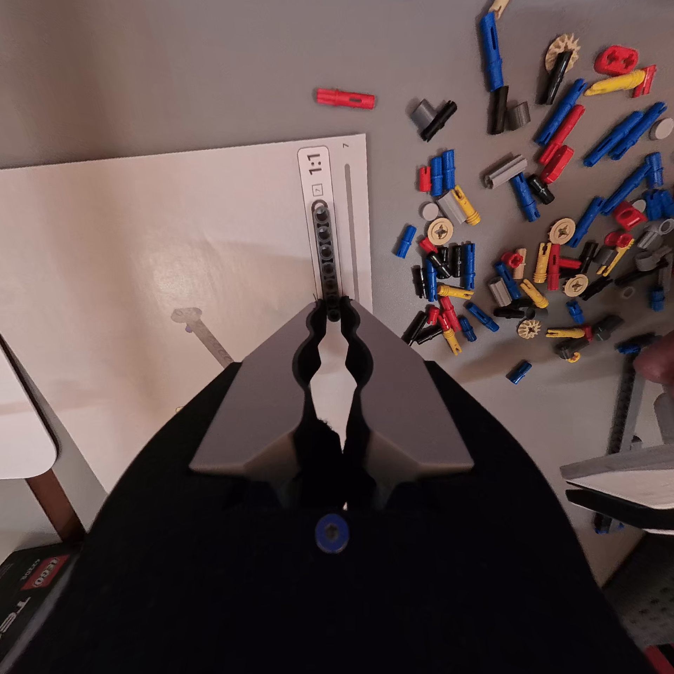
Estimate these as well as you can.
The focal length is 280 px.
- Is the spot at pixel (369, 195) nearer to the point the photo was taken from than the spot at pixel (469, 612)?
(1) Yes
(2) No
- (2) No
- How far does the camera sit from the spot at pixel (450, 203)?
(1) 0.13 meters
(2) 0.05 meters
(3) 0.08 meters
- (1) 0.13 meters
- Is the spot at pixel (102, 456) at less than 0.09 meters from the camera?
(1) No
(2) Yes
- (1) No
